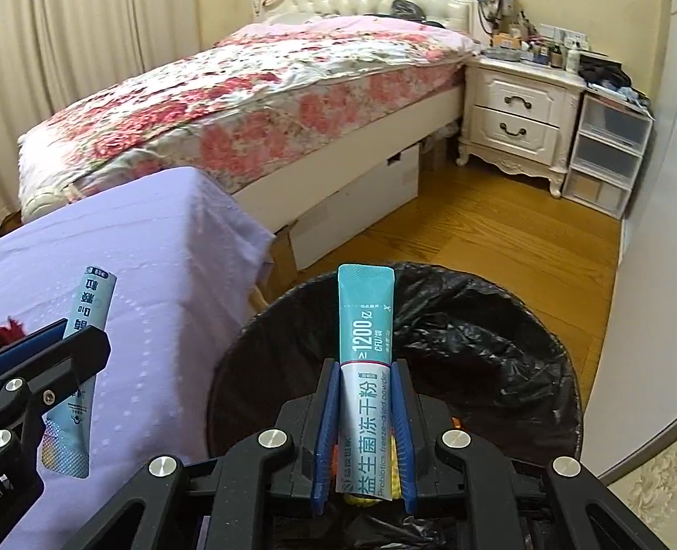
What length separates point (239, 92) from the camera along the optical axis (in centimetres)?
71.5

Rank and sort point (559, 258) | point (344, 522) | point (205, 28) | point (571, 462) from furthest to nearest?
point (205, 28) → point (559, 258) → point (344, 522) → point (571, 462)

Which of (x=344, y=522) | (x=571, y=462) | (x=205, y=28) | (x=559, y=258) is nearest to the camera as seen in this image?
(x=571, y=462)

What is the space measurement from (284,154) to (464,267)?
0.67 meters

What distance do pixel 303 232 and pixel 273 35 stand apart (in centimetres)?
148.7

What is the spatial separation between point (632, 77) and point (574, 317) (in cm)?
132.1

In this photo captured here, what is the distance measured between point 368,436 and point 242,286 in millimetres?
286

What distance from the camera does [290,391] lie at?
0.30 m

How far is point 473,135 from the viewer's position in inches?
59.41

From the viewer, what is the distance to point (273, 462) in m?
0.07

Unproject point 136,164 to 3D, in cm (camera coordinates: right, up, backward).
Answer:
(-37.6, 20.3, -56.6)

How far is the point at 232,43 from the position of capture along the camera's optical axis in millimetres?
1920

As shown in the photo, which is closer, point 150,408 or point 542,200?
point 150,408

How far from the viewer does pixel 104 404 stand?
0.520 feet

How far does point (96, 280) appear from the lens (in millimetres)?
131

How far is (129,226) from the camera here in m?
0.29

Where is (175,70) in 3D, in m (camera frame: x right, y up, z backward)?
(-0.755, 0.923, -1.319)

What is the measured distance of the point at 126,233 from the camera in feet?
0.93

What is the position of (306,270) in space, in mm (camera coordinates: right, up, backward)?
(-107, 17, -1184)

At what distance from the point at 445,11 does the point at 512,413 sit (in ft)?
6.61

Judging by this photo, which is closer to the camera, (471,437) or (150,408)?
(471,437)

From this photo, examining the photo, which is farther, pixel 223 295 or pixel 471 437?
pixel 223 295

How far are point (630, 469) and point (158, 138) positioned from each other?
952 millimetres
